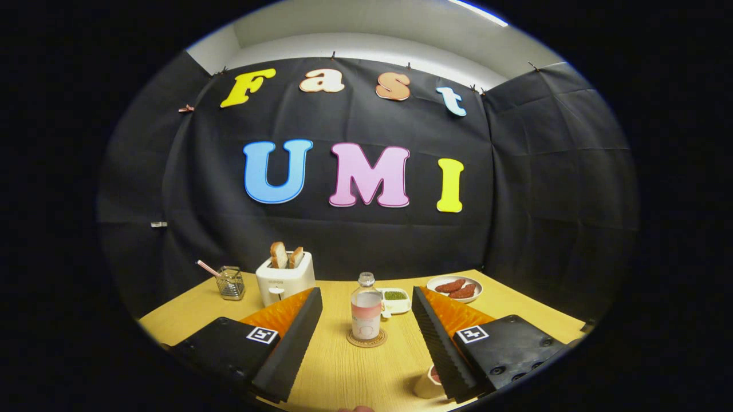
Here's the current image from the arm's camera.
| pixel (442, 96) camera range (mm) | 895 |
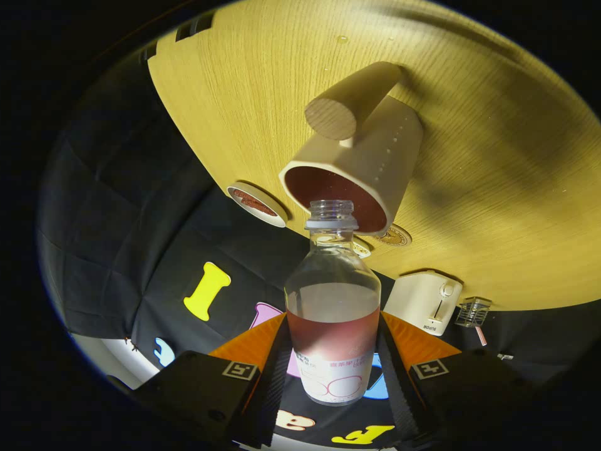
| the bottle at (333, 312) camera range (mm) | 98 |
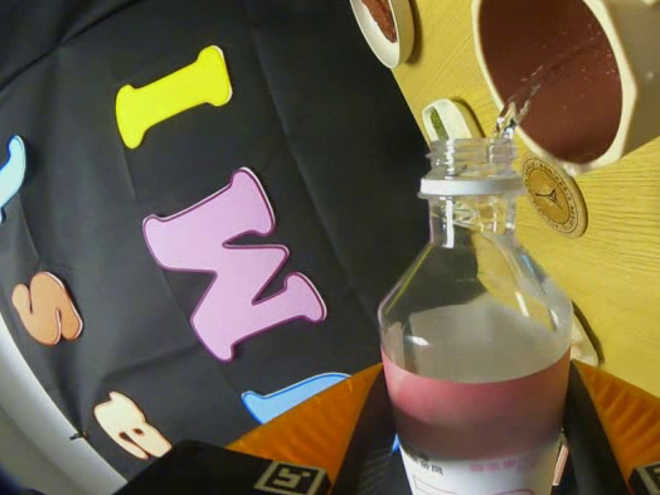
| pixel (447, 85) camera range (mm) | 476 |
